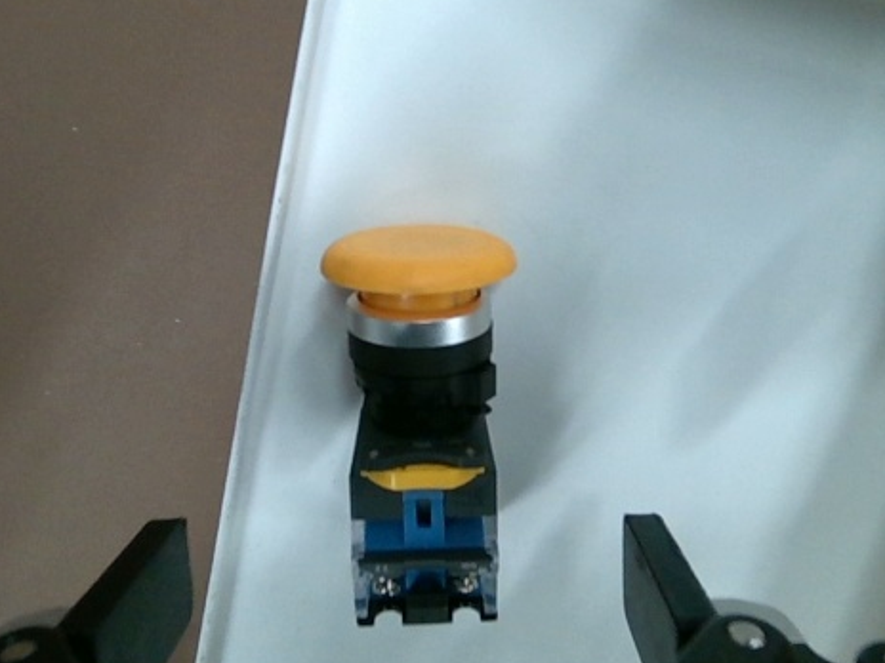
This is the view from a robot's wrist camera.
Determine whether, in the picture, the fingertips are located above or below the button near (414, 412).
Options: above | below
below
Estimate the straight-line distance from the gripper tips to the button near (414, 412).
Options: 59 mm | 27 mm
27 mm
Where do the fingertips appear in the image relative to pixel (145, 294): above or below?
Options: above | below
below
